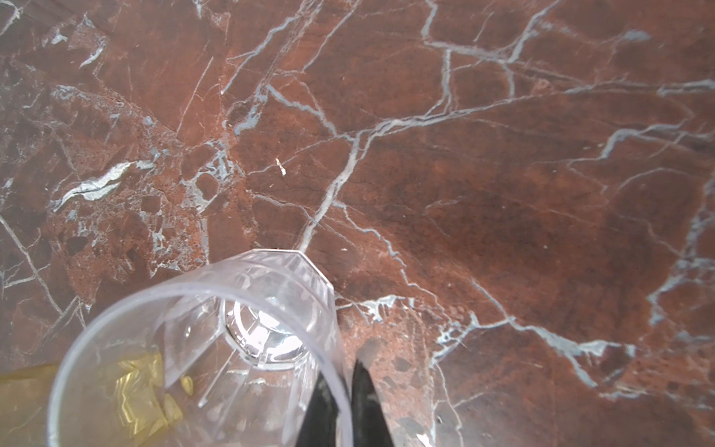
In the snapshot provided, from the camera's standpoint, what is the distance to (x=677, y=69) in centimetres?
13.3

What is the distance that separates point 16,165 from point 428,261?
395mm

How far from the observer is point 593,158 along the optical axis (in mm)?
140

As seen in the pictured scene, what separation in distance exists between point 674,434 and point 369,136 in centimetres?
17.5

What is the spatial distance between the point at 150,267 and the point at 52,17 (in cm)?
26.9

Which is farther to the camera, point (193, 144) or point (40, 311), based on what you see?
point (40, 311)

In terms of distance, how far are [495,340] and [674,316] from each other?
6.7 cm

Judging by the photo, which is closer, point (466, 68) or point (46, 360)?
point (466, 68)

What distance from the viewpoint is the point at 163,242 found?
0.696ft

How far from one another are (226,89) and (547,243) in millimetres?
211

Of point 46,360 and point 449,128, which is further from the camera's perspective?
point 46,360

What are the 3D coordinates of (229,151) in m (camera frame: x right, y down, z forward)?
(-0.088, -0.046, 0.198)

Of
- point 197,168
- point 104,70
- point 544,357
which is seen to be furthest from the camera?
point 104,70

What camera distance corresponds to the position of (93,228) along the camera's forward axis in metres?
0.23

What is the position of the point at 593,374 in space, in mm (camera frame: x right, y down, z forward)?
(100, 60, 138)

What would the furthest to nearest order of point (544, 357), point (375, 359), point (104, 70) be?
point (104, 70) → point (375, 359) → point (544, 357)

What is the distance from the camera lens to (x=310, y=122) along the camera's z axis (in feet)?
0.59

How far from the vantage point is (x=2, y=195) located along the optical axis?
0.912 feet

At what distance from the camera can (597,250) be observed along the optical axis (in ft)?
0.46

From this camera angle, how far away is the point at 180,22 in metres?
0.22

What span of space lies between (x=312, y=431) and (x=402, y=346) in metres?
0.10

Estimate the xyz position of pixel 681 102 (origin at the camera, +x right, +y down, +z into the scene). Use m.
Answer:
(0.135, -0.048, 0.132)

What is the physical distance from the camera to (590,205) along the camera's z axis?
0.14 metres
